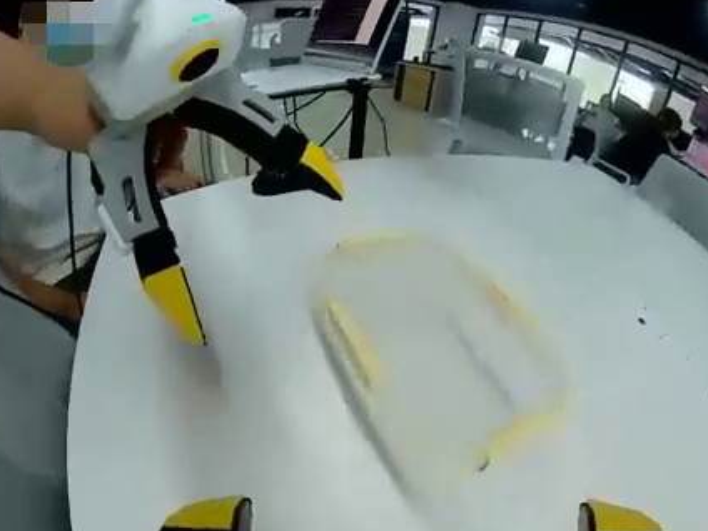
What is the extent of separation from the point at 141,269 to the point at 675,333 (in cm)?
54.7

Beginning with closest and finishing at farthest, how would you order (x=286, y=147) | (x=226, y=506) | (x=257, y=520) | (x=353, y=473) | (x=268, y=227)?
(x=226, y=506) → (x=257, y=520) → (x=353, y=473) → (x=286, y=147) → (x=268, y=227)

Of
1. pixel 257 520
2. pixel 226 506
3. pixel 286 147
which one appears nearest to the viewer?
pixel 226 506

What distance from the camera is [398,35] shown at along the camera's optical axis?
4.539 meters

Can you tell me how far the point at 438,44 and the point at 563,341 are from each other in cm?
576.6

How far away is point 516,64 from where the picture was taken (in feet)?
3.129

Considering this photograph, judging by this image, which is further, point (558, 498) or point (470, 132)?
point (470, 132)

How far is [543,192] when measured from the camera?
1.962ft

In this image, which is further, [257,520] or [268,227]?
[268,227]

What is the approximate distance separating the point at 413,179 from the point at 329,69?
13.07 inches

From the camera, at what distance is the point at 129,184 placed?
166mm

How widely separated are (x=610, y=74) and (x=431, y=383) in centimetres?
572.6

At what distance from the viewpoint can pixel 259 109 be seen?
218mm

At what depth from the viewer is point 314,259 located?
1.223ft

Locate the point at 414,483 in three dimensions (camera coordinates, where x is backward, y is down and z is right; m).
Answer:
(-0.185, 0.135, 0.035)

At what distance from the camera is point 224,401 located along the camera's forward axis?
23.2 cm

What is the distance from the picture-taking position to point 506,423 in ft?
0.719

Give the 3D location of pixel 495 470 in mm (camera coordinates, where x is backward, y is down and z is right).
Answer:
(-190, 134, 92)

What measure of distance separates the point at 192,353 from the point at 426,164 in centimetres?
52.9

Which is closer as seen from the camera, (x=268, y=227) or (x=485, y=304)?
(x=485, y=304)

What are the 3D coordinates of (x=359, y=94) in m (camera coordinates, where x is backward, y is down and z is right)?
(-0.780, -0.417, 0.000)

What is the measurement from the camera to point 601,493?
0.163 metres

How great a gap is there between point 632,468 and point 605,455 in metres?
0.030
